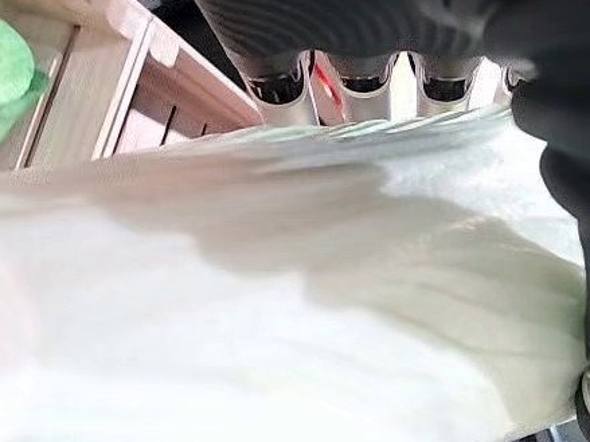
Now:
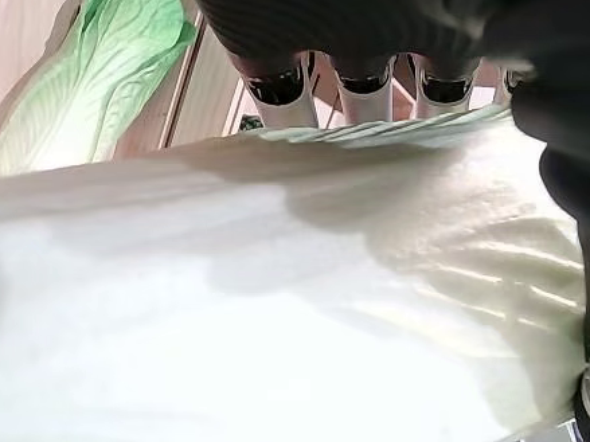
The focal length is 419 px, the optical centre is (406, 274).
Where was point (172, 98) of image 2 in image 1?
[21, 152]
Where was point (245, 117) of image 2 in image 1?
hidden
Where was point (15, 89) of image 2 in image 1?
out of view
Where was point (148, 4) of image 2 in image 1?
out of view
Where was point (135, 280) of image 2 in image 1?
out of view
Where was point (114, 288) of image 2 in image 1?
out of view
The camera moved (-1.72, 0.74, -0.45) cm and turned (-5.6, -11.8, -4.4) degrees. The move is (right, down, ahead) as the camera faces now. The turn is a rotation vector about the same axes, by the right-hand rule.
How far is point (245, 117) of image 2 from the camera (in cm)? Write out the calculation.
In image 1: hidden, so can't triangulate
Depth by eye ≈ 44.5 cm
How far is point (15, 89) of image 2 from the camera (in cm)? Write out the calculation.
In image 1: out of view, so can't triangulate
Depth by eye ≈ 38.8 cm
